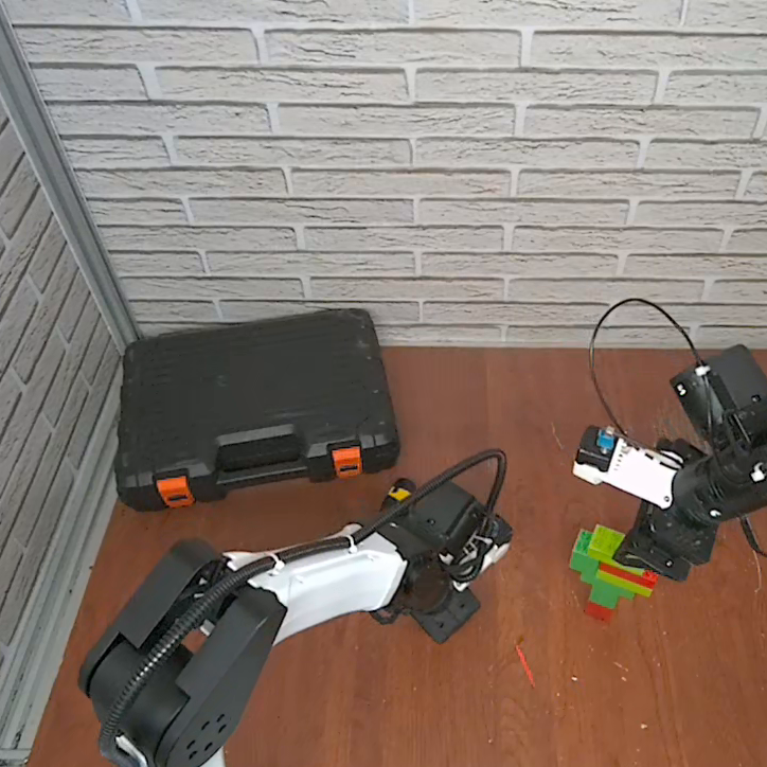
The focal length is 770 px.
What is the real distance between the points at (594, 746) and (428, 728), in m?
0.186
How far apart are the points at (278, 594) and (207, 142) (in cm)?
71.2
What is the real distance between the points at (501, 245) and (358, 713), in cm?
67.4
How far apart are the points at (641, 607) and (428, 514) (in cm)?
35.0
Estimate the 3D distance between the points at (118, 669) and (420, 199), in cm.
76.3
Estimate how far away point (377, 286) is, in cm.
118.3
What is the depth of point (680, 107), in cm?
96.7
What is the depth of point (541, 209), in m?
1.084
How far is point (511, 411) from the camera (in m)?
1.175
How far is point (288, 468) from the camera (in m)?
1.029
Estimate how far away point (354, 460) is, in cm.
102.8
